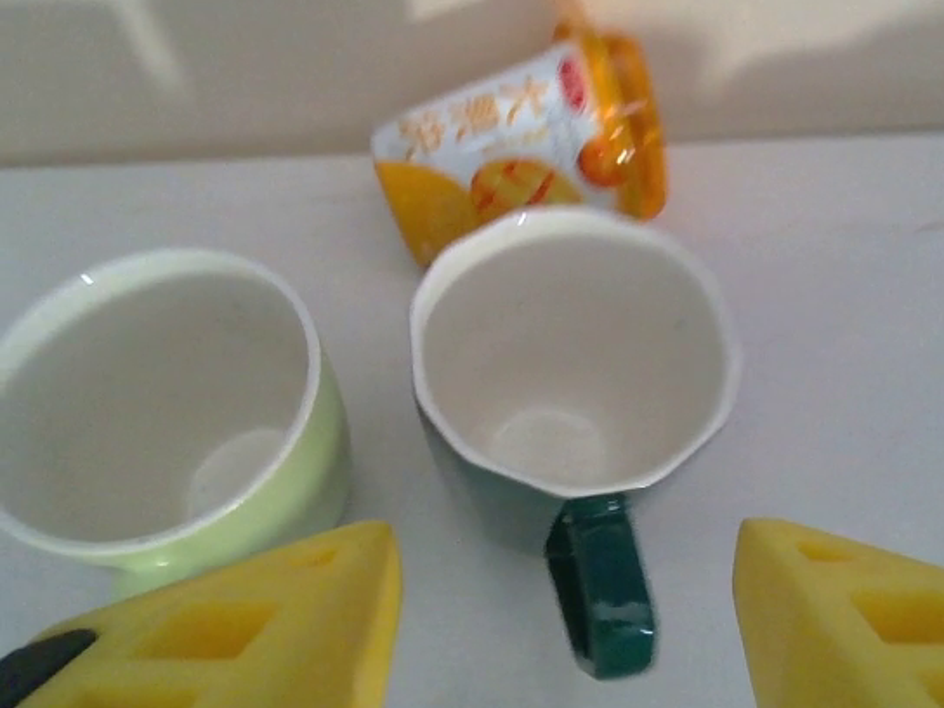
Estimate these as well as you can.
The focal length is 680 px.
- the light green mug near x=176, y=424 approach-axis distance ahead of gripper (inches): 4.8
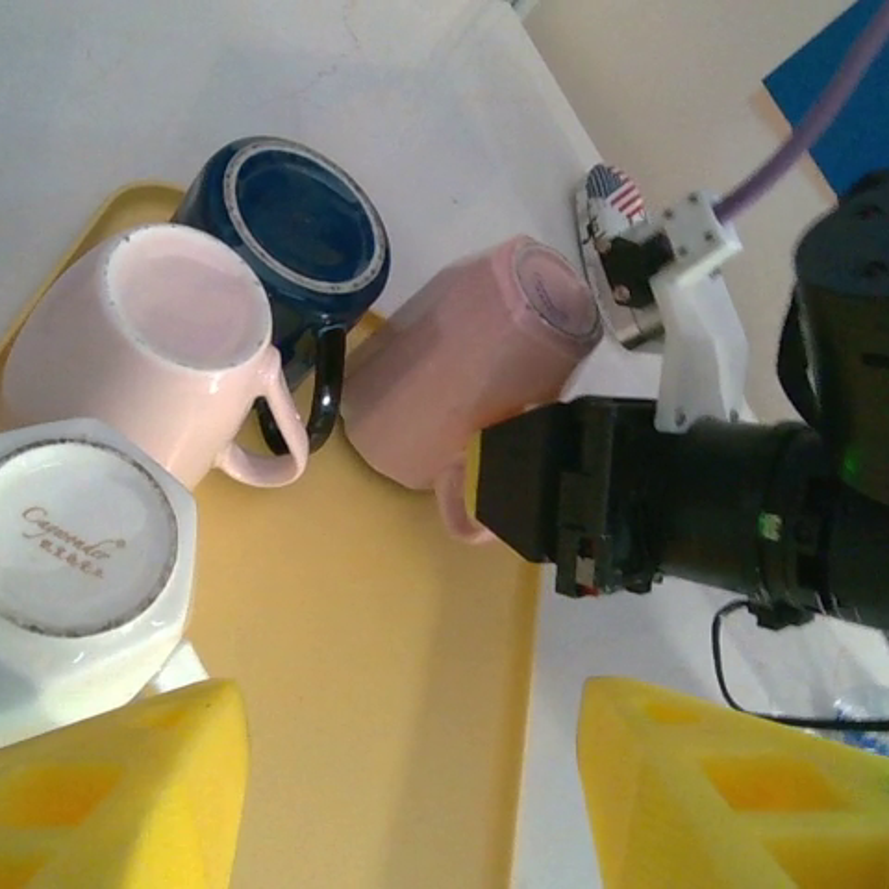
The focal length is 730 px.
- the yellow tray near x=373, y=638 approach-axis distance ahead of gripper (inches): 7.2
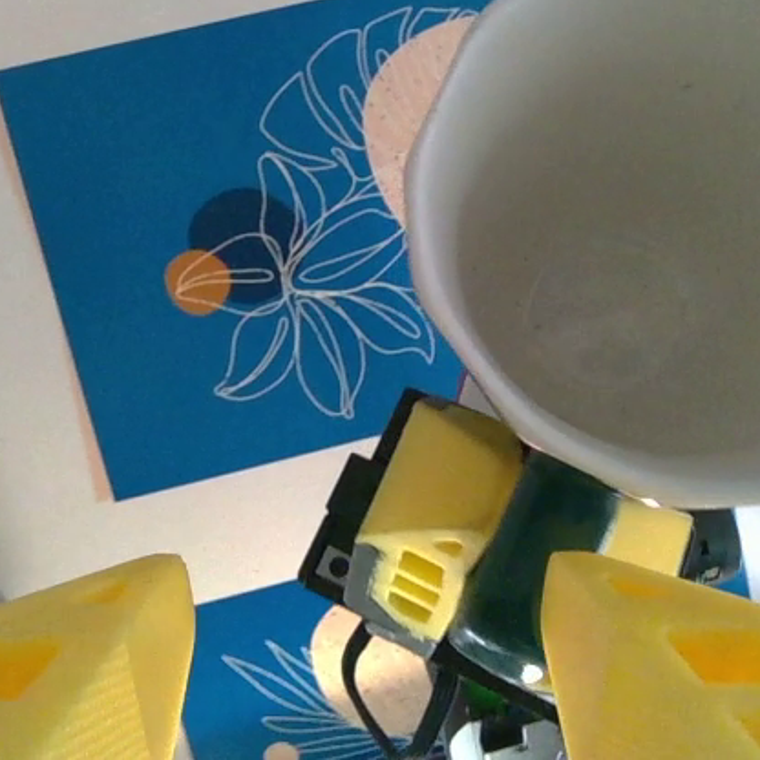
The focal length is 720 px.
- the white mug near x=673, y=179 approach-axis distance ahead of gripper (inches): 2.7
